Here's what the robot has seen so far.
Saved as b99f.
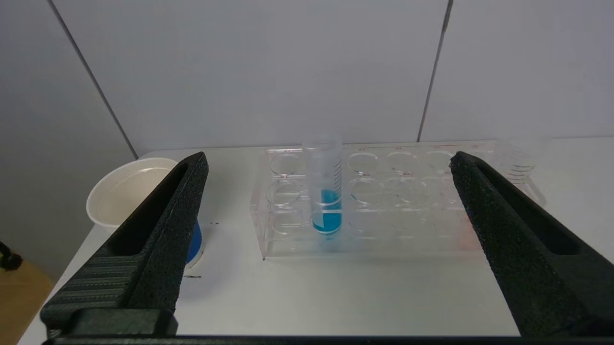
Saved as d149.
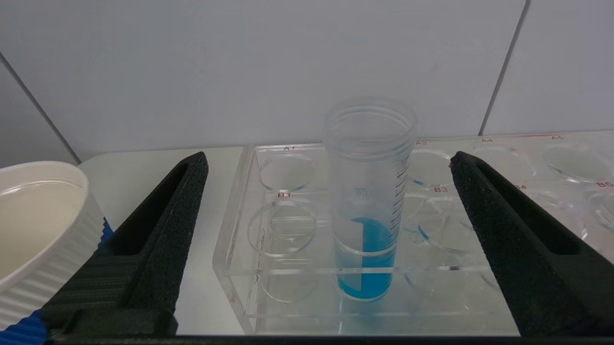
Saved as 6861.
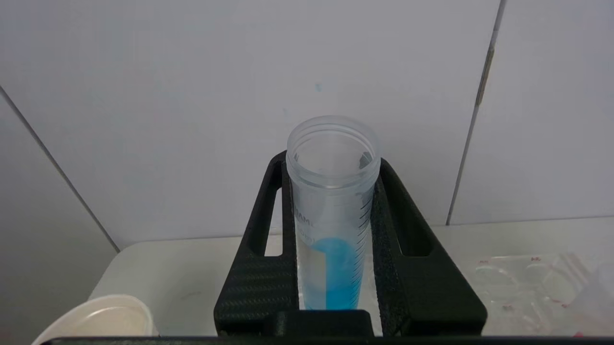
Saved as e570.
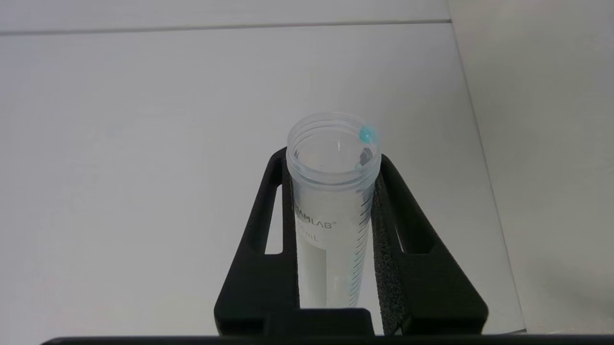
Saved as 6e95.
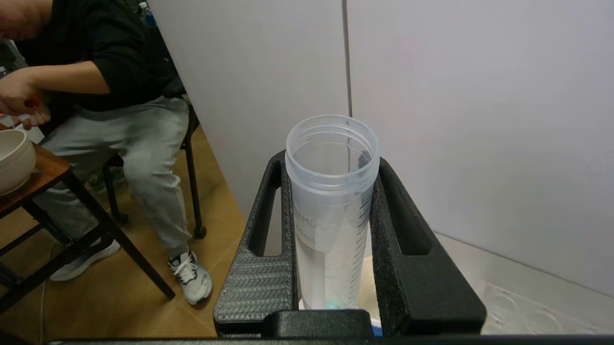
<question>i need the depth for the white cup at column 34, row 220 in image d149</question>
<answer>0.158 m.</answer>
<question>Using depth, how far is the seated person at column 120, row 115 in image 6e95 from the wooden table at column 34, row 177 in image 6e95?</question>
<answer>0.457 m.</answer>
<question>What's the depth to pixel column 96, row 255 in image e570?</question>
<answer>0.330 m.</answer>
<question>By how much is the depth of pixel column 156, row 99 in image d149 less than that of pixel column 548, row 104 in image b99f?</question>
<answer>0.114 m.</answer>
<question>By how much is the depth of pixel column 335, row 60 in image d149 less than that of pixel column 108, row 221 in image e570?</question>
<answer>0.088 m.</answer>
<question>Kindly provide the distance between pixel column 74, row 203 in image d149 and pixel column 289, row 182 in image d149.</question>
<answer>0.126 m.</answer>
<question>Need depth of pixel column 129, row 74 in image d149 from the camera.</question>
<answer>0.262 m.</answer>
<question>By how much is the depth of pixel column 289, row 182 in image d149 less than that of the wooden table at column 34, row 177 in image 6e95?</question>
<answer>0.617 m.</answer>
